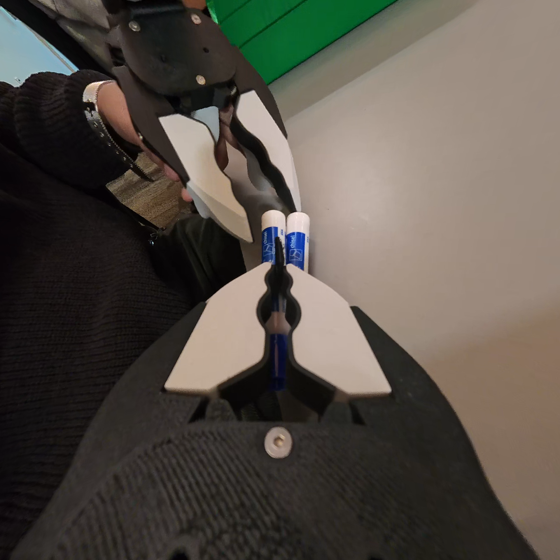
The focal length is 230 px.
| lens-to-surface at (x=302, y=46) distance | 28.2 cm |
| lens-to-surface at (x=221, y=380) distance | 6.7 cm |
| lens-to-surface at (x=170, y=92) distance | 14.5 cm |
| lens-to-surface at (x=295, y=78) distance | 29.3 cm |
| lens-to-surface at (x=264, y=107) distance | 17.5 cm |
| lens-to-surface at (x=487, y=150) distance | 17.0 cm |
